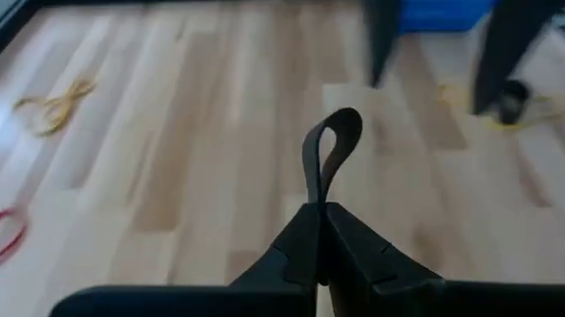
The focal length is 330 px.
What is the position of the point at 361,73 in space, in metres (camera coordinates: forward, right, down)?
(0.380, 0.091, -0.098)

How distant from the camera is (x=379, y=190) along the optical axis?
282mm

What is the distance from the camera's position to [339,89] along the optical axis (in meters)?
0.364

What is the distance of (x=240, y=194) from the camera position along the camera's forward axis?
28.7 cm

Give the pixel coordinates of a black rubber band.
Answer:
[333,149]

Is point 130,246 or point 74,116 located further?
point 74,116

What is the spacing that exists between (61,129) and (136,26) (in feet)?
0.640

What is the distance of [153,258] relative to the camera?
255 mm

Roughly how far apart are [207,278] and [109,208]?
11.1cm

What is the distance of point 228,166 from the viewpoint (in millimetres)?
307

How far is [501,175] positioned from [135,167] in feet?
1.083

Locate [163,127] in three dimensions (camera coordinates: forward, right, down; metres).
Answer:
(0.341, -0.121, -0.032)

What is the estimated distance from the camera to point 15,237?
271 mm

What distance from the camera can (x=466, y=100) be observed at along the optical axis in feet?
1.129

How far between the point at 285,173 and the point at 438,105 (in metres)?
0.179

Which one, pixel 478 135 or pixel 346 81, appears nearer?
pixel 478 135

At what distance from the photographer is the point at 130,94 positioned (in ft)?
1.230

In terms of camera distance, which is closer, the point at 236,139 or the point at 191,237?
the point at 191,237
